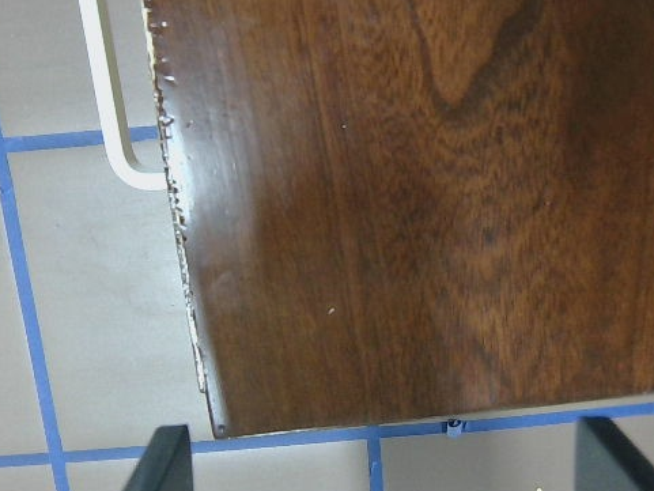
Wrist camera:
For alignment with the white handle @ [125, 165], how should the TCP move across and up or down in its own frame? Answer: 10cm left, 6cm up
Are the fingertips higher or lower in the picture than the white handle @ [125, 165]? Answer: Lower
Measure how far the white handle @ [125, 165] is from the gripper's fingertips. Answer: About 17cm
